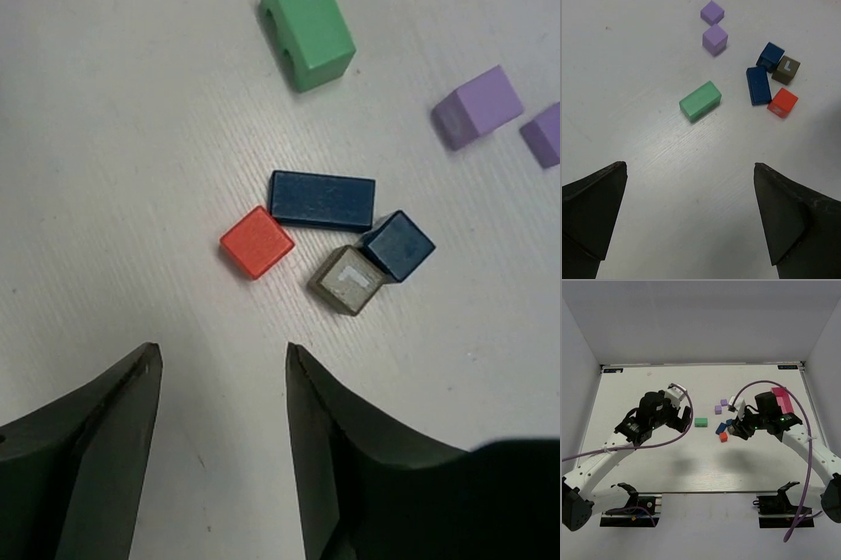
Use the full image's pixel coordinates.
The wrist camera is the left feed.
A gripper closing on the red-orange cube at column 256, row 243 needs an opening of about 3 centimeters.
